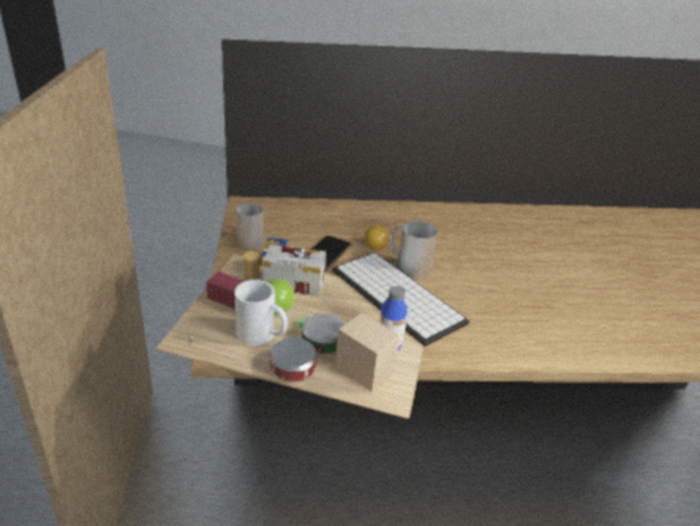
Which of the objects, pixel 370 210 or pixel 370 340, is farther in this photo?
pixel 370 210

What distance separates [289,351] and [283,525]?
86.6 centimetres

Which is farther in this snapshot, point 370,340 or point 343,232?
point 343,232

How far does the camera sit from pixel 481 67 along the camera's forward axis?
4.766 feet

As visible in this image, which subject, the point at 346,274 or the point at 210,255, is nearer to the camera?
the point at 346,274

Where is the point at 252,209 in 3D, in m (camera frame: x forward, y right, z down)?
(1.328, -0.241, -0.131)

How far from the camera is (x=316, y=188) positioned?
5.280 ft

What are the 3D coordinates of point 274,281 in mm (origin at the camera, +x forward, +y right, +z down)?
(1103, -153, 38)

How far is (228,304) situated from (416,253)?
0.428m

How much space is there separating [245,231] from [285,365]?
437 millimetres

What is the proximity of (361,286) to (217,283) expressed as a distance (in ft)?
1.022

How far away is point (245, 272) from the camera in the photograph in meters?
1.208

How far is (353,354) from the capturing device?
96.8 cm

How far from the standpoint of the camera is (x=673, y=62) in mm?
1496

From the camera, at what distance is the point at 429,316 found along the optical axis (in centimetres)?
114.3

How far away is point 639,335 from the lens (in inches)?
46.46

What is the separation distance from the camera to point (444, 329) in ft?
3.671

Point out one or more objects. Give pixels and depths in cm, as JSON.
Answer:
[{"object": "box", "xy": [296, 269], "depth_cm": 115.4}, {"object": "keyboard", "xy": [422, 304], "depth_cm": 117.7}, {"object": "mug", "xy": [414, 248], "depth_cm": 123.2}]
